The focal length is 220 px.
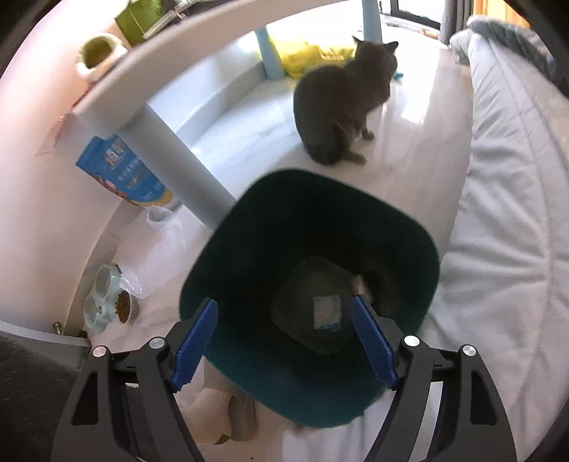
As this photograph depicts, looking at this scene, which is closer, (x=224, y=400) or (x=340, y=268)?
(x=224, y=400)

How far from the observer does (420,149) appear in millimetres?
511

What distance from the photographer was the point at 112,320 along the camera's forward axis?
0.540 metres

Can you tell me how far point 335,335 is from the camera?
1.294 ft

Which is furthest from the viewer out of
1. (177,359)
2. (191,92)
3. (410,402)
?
(191,92)

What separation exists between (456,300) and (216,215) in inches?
12.50

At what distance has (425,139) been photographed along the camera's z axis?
0.520 metres

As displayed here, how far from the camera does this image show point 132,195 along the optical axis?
0.510m

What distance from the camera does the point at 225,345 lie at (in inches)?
8.97

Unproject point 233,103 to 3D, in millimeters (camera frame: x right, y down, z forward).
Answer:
(-211, -569, 772)

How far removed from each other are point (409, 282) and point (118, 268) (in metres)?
0.821

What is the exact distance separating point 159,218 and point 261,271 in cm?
45.1

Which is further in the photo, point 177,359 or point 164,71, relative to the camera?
point 164,71

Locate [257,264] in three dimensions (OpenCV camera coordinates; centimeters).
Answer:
(-4.0, 3.7, 32.7)

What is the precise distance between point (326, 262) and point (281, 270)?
0.323 feet

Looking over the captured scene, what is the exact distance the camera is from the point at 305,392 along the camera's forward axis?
0.645 ft

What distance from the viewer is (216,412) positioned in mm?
283

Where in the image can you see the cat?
(341, 103)

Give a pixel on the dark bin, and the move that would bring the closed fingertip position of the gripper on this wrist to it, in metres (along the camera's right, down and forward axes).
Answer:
[309,295], offset (0.053, 0.079, 0.311)
